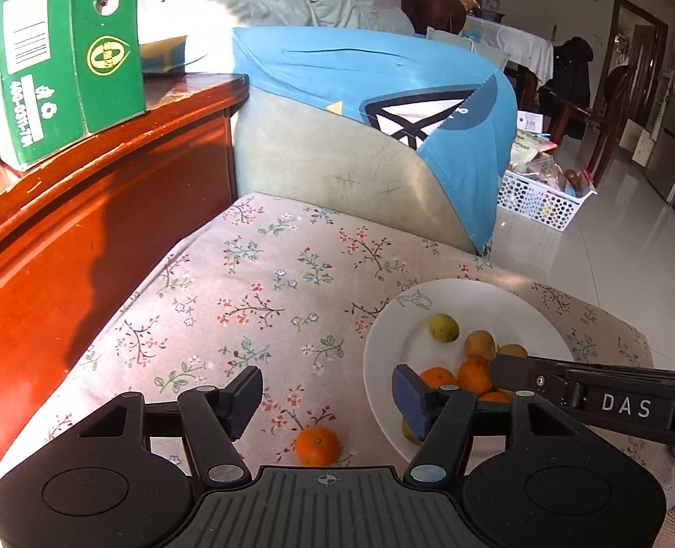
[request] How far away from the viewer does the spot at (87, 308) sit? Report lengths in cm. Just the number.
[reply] 25.5
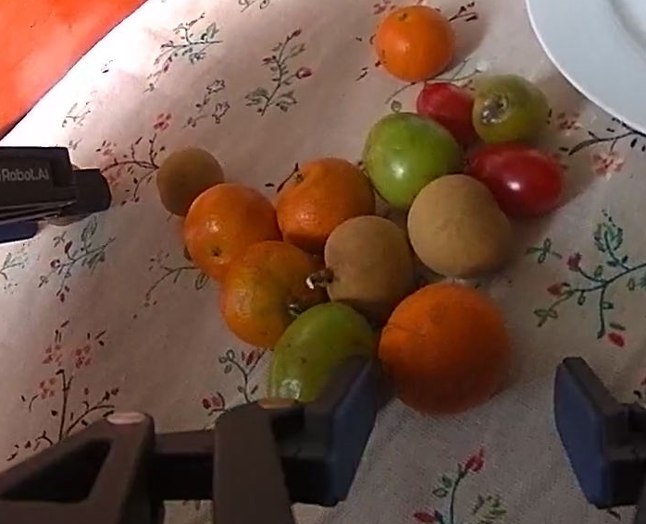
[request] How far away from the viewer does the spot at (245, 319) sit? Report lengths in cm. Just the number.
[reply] 19.9
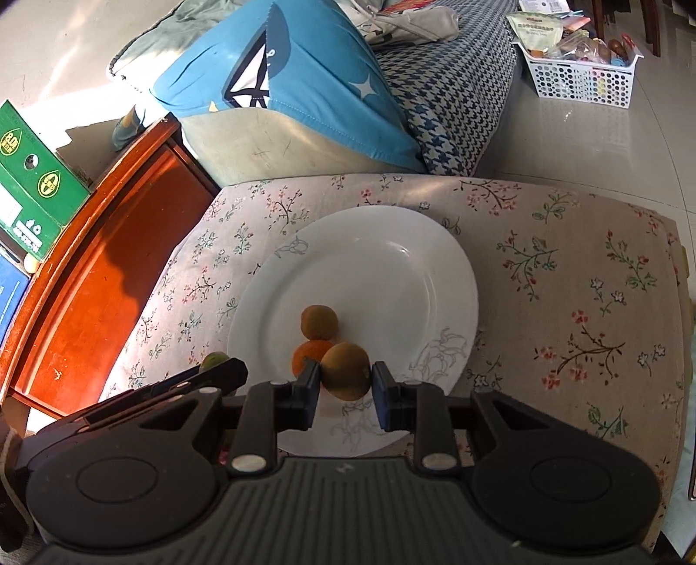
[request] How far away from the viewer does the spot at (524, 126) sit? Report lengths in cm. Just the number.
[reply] 79.6
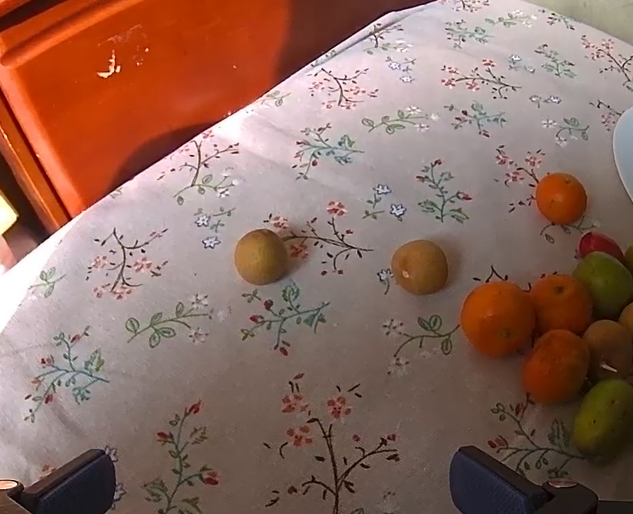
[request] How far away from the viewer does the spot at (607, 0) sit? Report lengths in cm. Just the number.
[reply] 39.1
